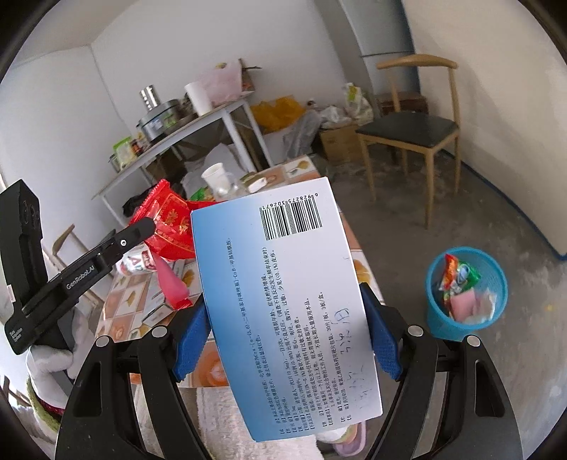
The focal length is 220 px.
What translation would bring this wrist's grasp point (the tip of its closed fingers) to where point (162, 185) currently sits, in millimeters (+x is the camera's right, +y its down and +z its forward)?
(-115, -79, 41)

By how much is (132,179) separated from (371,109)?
6.936 ft

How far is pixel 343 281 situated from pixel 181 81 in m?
2.43

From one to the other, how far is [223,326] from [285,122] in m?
1.81

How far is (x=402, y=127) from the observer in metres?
0.73

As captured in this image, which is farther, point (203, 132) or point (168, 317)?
point (203, 132)

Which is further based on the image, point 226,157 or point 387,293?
point 226,157

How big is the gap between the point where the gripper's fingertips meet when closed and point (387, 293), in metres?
0.69

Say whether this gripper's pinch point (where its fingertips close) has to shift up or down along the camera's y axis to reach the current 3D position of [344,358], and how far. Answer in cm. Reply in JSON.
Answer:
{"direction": "down", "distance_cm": 2.0}

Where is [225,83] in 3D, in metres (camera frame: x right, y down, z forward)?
(-0.296, -0.694, 0.811)

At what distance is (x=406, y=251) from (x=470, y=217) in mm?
397

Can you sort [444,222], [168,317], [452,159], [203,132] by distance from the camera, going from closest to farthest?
[168,317], [444,222], [452,159], [203,132]

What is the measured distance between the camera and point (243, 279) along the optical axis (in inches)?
3.63

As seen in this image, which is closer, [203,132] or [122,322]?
[122,322]

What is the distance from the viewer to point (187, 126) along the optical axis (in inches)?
32.91

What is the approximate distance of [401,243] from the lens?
829 millimetres

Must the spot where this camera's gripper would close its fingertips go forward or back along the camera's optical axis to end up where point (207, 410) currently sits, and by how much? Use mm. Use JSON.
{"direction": "forward", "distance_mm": 37}

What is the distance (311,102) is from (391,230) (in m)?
1.54

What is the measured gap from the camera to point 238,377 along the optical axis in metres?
0.08

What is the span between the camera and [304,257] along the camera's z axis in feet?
0.31

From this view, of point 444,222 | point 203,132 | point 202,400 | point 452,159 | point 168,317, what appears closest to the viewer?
point 202,400

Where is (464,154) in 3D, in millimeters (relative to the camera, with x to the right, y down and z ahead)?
(1106, -492, 978)

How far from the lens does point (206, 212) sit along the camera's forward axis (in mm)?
99

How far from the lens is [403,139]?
0.66 metres

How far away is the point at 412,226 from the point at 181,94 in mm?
2300

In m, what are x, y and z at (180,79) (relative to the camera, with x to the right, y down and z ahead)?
(-1.087, -1.546, 1.592)

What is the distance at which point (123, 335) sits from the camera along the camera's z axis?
0.29 meters
